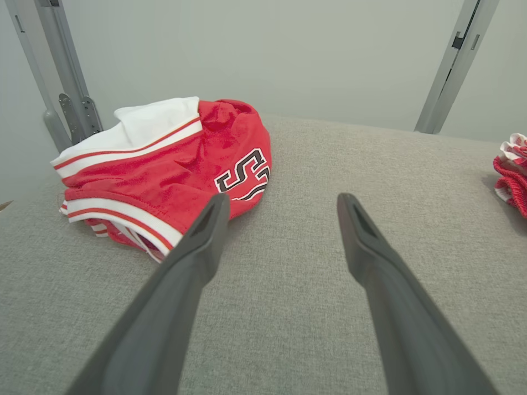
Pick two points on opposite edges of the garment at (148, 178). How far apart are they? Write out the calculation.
True size ≈ 20.9 cm
Opposite edges: (74, 221), (259, 116)
Size in pixels = sqrt((259 - 74)^2 + (221 - 116)^2) = 213 px
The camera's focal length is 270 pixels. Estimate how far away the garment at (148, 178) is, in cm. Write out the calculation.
Depth = focal length * true size / size in pixels = 270 * 20.9 / 213 = 26.5 cm
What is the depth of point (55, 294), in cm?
18.9
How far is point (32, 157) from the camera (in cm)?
64.4
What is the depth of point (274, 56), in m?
0.692
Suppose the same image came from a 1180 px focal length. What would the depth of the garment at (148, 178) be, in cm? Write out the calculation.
Depth = focal length * true size / size in pixels = 1180 * 20.9 / 213 = 115.8 cm
